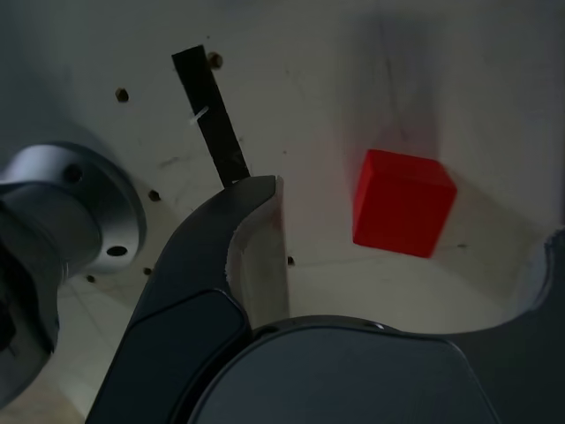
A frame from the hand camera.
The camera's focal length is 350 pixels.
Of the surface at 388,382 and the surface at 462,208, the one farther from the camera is the surface at 462,208.
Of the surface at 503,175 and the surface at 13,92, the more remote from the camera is the surface at 13,92.
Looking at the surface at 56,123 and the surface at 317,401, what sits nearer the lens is the surface at 317,401.
